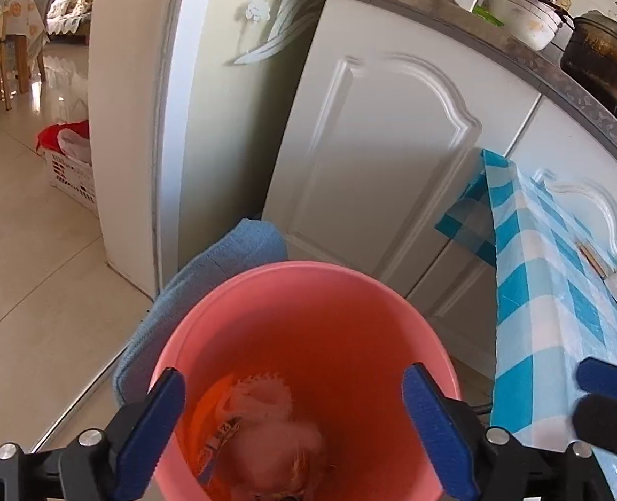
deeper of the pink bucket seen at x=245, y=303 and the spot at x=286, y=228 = The spot at x=286, y=228
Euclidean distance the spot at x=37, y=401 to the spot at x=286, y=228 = 0.74 meters
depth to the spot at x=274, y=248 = 0.35 meters
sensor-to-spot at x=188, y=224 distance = 0.68 meters
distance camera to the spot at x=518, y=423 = 0.15 meters
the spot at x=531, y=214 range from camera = 0.32 meters
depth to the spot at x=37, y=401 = 0.48 meters
